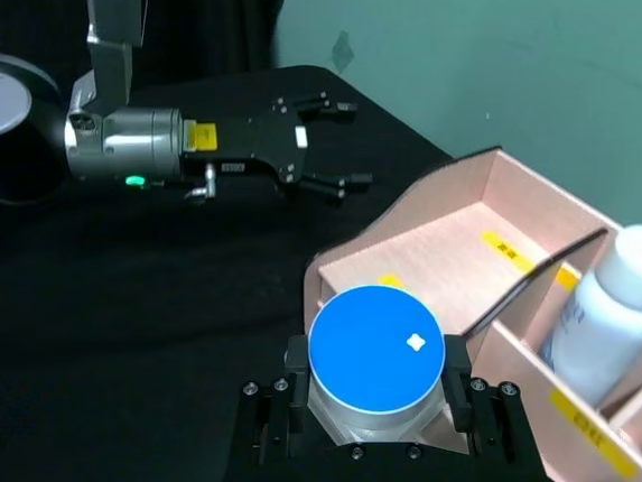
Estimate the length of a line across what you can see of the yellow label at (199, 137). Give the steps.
Physical span: about 2.1 cm
Endpoints: (188, 137), (216, 137)
Span in pixels = 216 - 188 = 28 px
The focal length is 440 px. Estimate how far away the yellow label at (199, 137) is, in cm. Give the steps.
Distance = focal length * physical span / span in pixels = 440 * 2.1 / 28 = 33.0 cm
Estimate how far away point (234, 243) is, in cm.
45.4
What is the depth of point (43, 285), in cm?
39.5
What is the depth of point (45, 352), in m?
0.344
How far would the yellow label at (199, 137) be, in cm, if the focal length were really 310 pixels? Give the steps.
Distance = focal length * physical span / span in pixels = 310 * 2.1 / 28 = 23.2 cm
